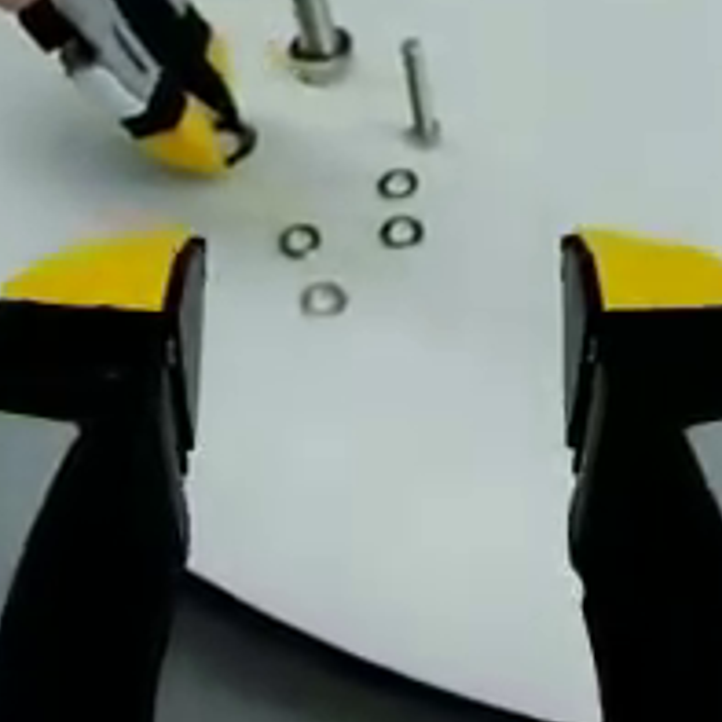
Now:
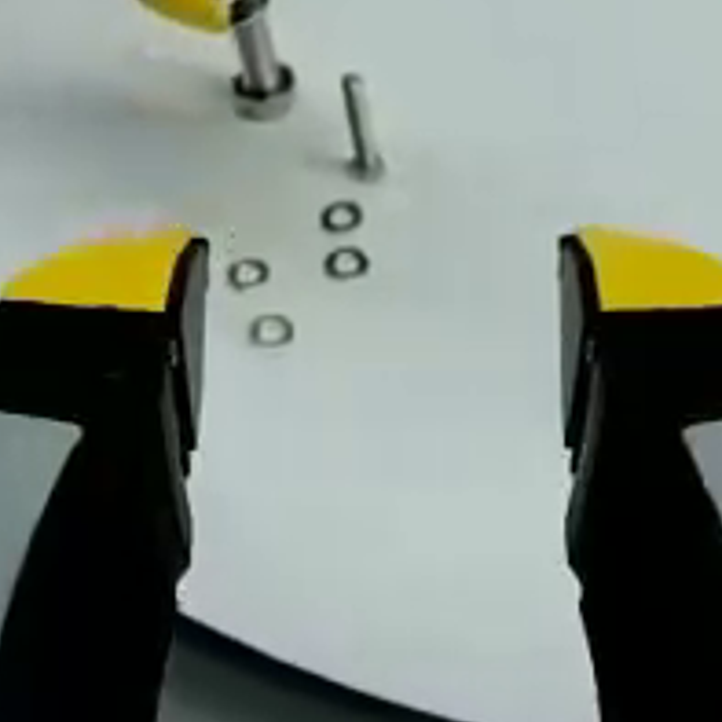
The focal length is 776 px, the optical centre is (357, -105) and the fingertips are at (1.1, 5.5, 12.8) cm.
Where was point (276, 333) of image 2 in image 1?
[328, 301]
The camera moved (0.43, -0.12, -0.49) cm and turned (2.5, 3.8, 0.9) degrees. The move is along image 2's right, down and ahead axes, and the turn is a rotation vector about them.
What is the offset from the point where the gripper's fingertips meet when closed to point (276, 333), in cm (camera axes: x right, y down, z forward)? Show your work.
Match in image 1: (328, 301)
Lens distortion: too large to triangulate
Depth by eye ≈ 28.4 cm
Right of the camera ≈ -3.4 cm
Down from the camera ≈ 18.2 cm
Offset = (right, down, depth) − fingertips = (-3.4, 18.2, 28.4) − (1.1, 5.5, 12.8) = (-4.5, 12.7, 15.6) cm
Between the fingers? no
